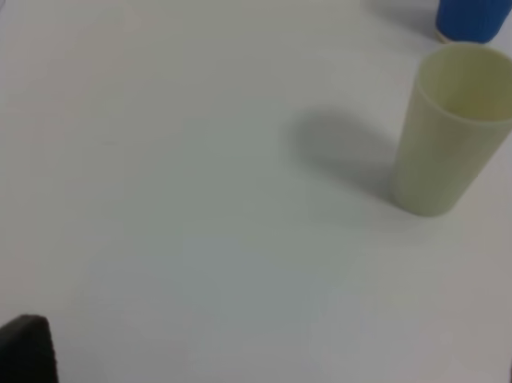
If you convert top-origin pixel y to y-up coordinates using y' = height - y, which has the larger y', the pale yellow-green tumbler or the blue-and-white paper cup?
the blue-and-white paper cup
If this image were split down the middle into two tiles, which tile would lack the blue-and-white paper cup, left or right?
left
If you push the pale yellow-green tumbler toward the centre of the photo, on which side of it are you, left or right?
right
